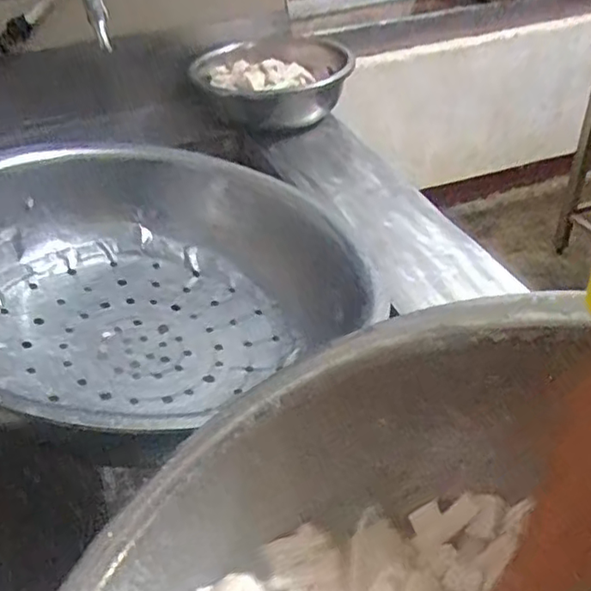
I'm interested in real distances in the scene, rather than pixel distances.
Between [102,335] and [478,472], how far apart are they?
1.921 ft

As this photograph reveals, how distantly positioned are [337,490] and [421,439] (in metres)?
0.102

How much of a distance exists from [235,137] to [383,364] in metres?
0.789

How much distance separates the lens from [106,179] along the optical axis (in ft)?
3.417

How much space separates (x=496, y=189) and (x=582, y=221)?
1.928 ft

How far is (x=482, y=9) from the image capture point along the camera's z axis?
88.78 inches

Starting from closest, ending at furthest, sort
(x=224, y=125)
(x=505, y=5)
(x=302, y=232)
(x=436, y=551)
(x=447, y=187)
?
(x=436, y=551), (x=302, y=232), (x=224, y=125), (x=505, y=5), (x=447, y=187)

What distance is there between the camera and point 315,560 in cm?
60.6

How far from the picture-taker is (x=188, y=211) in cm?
108.2

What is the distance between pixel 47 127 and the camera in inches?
63.30

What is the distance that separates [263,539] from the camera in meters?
0.618

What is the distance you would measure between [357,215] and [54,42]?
733mm

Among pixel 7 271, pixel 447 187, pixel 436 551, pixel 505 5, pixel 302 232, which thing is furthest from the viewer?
pixel 447 187

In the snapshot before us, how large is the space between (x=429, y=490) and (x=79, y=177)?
2.415ft

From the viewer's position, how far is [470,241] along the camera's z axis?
97.1cm

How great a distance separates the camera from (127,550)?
21.26 inches

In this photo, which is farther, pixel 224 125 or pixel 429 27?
pixel 429 27

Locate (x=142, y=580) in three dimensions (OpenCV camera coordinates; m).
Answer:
(-0.136, 0.253, 0.547)

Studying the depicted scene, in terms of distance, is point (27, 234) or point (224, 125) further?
point (224, 125)

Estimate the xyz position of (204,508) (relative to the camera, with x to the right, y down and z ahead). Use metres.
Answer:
(-0.086, 0.199, 0.577)

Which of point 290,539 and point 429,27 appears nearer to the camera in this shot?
point 290,539

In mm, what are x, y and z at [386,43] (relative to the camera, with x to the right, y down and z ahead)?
(323, -898, 2196)

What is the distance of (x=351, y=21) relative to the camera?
2.612 metres
